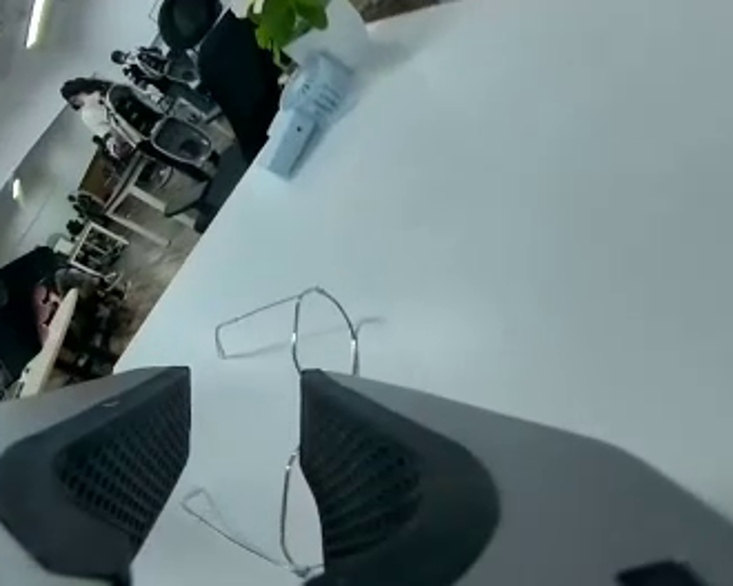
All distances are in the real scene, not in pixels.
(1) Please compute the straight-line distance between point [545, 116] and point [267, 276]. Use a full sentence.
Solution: The vector from point [545, 116] to point [267, 276] has a length of 256 mm.
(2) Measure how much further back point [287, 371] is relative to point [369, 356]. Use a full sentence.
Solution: Compared with point [369, 356], point [287, 371] is farther from the lens by 35 mm.
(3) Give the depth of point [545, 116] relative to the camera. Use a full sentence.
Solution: Point [545, 116] is at a depth of 188 mm.
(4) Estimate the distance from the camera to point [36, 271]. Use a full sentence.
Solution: Seen from the camera, point [36, 271] lies at a depth of 175 mm.
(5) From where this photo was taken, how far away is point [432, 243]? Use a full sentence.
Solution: From where the picture was taken, point [432, 243] is about 215 mm away.
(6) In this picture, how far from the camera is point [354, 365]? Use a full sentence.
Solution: Point [354, 365] sits 215 mm from the camera.
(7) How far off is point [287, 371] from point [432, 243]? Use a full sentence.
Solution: Measured point to point, point [432, 243] and point [287, 371] are 134 mm apart.
